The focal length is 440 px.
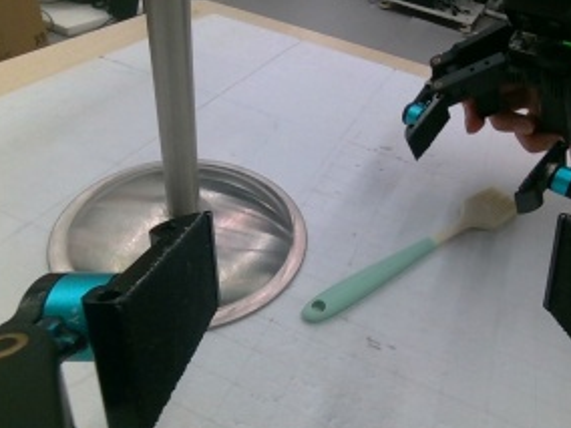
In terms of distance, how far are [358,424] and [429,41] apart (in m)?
2.77

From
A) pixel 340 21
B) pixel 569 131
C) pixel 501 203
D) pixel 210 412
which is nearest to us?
pixel 210 412

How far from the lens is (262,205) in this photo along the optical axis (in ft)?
0.99

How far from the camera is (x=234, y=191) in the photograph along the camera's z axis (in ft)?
1.02

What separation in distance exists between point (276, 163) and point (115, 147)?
119 mm

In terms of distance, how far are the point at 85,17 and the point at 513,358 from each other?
2.33m

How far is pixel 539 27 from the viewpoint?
241 millimetres

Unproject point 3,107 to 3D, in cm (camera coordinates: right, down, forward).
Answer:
(-21.7, -8.3, 36.6)

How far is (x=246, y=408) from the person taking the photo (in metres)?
0.20

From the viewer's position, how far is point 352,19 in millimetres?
2686

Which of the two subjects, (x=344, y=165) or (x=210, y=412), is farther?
(x=344, y=165)

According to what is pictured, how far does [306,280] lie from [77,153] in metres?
0.20

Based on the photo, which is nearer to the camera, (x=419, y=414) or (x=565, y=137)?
(x=419, y=414)

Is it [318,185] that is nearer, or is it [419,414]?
[419,414]

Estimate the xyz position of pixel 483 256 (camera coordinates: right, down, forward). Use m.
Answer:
(0.138, 0.029, 0.288)

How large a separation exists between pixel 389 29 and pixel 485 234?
2.63 meters

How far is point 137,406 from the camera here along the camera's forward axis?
7.3 cm

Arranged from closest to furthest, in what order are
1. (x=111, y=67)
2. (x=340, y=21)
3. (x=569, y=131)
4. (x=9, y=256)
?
(x=569, y=131) < (x=9, y=256) < (x=111, y=67) < (x=340, y=21)

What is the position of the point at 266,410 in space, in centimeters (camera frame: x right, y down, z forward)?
(-0.8, 9.0, 20.0)

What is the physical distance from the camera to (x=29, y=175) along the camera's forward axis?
1.013 ft

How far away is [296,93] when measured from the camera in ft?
1.45

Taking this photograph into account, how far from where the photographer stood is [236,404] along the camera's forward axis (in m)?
0.20
